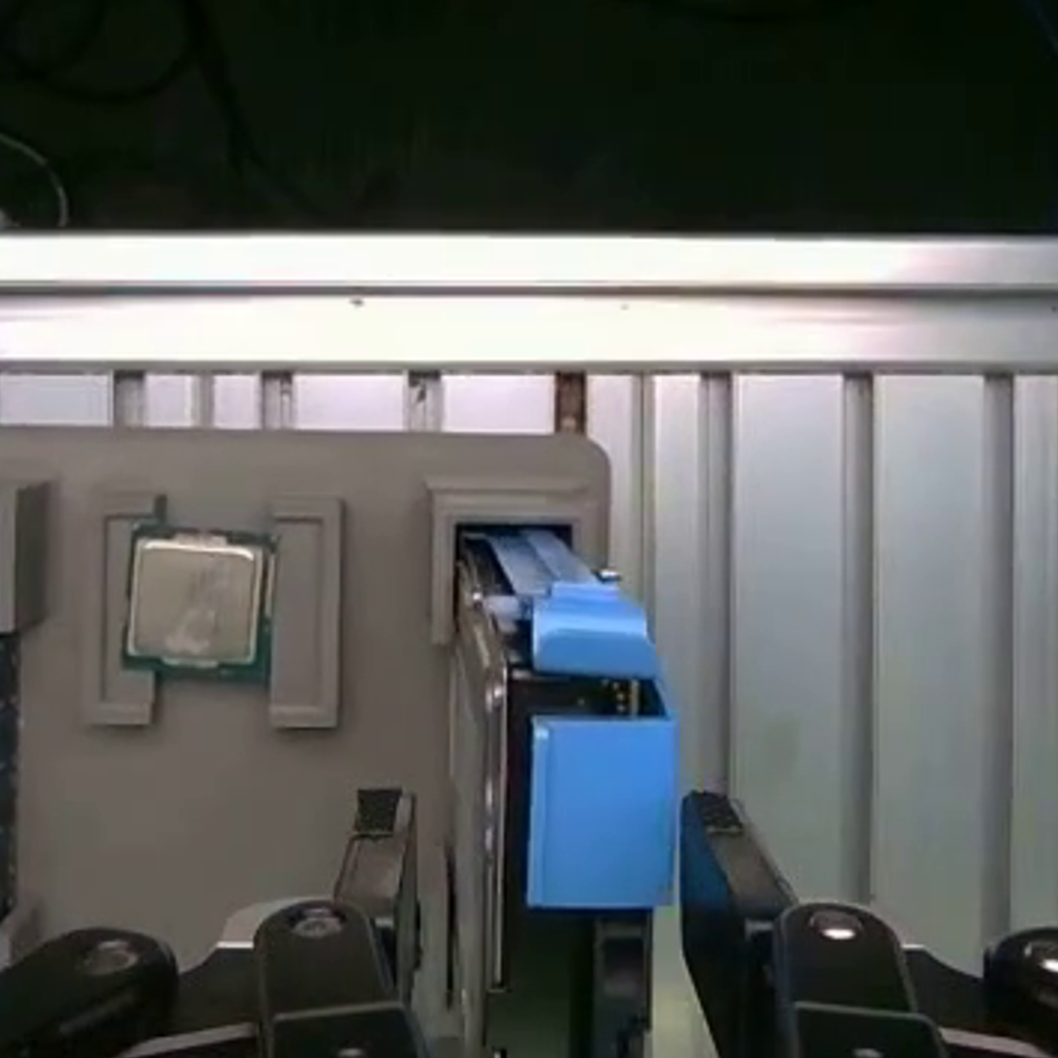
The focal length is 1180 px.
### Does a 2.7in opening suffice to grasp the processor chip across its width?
yes

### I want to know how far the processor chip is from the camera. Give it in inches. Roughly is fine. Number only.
12

